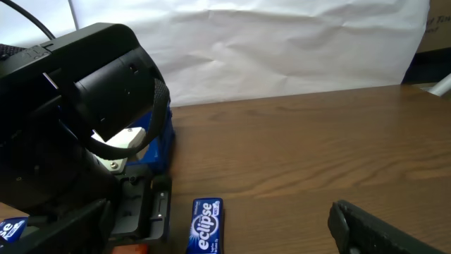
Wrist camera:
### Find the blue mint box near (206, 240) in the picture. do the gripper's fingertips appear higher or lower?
Higher.

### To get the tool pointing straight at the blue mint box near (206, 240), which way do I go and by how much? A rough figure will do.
Left 2 centimetres and down 15 centimetres.

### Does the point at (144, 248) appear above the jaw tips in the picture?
No.

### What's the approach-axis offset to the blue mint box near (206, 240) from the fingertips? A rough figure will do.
9 centimetres.

